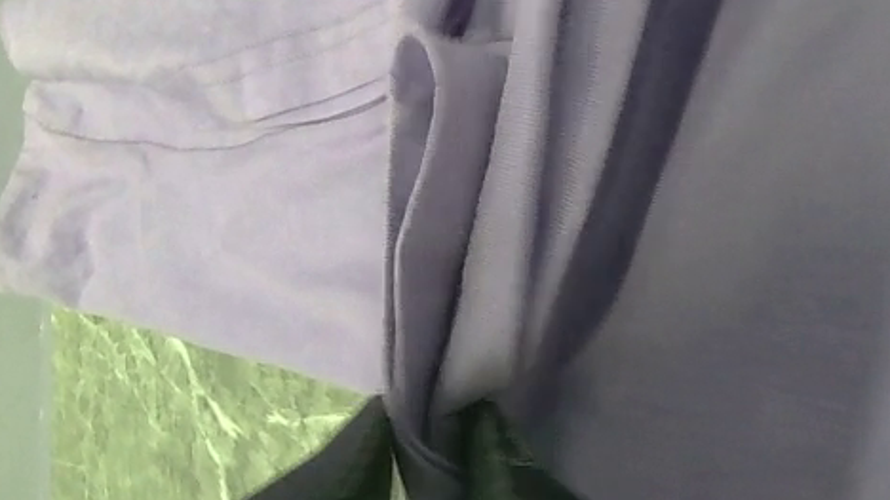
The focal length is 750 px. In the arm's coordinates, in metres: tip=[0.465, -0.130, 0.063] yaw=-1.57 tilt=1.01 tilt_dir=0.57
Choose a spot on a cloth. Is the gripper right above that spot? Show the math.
Cloth: at (193, 196)
Where the gripper would land: (433, 418)
Error right in the picture ≈ -0.153 m
Error up in the picture ≈ 0.056 m
Picture right, in the arm's axes = (cos(yaw), sin(yaw)) = (cos(-1.57), sin(-1.57)) = (0.001, -1.000)
Picture up, in the arm's axes = (-sin(yaw), cos(yaw)) = (1.000, 0.001)
Move = error right * picture right + error up * picture up = -0.153 * (0.001, -1.000) + 0.056 * (1.000, 0.001) = (0.056, 0.153) m
Goal = tip + move = (0.465, -0.130) + (0.056, 0.153) = (0.521, 0.023) m
Length of the move = sqrt(0.056^2 + 0.153^2) = 0.163 m
Lined up (within 0.02 m)? 0.163 >= 0.02, so no
